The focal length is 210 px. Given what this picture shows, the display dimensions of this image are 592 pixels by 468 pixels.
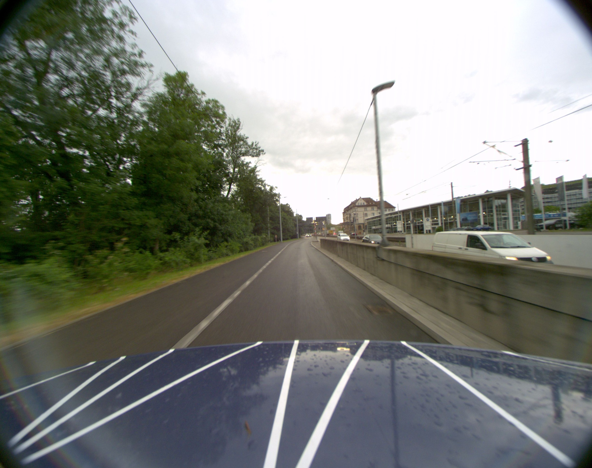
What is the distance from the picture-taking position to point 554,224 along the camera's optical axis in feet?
103

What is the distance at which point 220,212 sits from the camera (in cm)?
1822

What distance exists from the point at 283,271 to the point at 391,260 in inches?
210

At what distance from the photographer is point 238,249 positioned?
797 inches

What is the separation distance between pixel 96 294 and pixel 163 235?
6.97 metres

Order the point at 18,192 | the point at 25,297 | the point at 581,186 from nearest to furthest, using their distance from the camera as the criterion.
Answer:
the point at 25,297 < the point at 18,192 < the point at 581,186

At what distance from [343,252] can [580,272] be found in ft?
31.8

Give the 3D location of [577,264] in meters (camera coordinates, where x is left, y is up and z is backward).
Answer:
(-11.79, -1.21, -8.76)

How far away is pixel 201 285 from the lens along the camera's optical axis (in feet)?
23.5

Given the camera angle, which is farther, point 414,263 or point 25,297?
point 25,297

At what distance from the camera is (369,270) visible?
22.8 ft

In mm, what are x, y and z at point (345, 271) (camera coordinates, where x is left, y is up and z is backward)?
(-1949, -1414, -8311)

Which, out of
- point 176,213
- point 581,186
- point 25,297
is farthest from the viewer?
point 581,186

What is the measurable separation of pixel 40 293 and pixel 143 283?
3.74 metres

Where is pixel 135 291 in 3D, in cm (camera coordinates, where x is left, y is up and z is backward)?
(542, -185, -696)

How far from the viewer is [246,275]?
8845 millimetres

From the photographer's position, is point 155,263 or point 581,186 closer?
point 155,263

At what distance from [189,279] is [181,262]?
5.46 m

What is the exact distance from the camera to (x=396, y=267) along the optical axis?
489 centimetres

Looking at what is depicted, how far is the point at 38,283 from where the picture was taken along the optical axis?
5009 mm

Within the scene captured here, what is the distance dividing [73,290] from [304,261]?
30.9ft

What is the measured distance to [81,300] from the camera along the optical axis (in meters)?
6.24

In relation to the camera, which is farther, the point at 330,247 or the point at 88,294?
the point at 330,247
